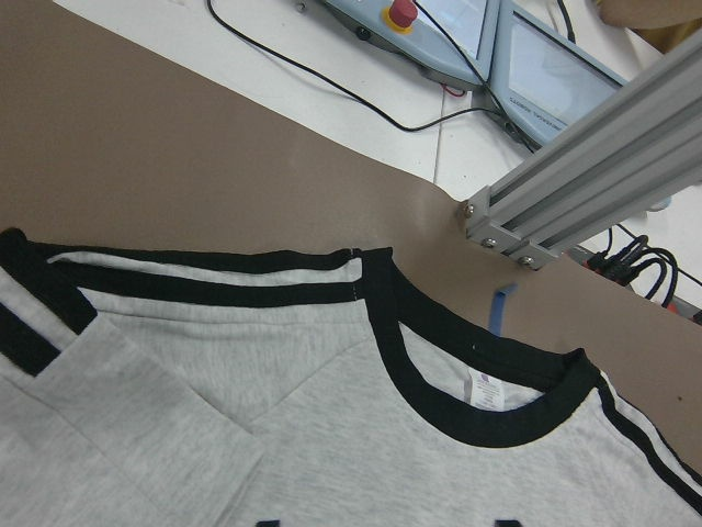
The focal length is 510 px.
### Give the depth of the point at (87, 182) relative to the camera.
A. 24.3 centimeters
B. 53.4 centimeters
A. 24.3 centimeters

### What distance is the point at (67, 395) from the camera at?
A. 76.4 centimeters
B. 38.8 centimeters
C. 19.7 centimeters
C. 19.7 centimeters

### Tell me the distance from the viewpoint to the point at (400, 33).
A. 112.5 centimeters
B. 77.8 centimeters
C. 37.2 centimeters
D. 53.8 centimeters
D. 53.8 centimeters

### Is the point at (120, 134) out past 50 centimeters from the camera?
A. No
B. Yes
A. No

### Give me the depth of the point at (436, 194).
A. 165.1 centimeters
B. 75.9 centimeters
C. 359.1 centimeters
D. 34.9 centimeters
D. 34.9 centimeters

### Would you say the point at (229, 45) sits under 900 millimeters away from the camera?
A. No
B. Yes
B. Yes

